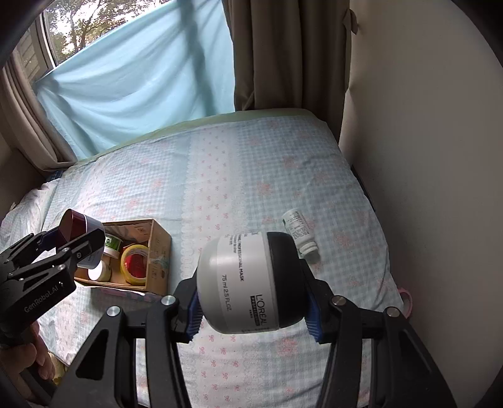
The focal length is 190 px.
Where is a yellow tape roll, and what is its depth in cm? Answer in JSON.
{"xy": [131, 249], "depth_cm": 39.5}
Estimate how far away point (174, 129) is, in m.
0.740
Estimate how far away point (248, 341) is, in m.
0.337
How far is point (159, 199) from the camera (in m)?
0.555
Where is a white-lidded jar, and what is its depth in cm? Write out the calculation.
Position in the image: (295, 224)
Endpoints: (289, 210), (312, 252)
Size in pixels = sqrt((312 - 289)**2 + (252 - 210)**2) = 48 px
Physical size ~ 10.7 cm
Distance from the camera = focal length * physical size / size in pixels = 190 * 10.7 / 48 = 42.4 cm
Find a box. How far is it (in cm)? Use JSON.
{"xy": [157, 238], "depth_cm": 41.2}
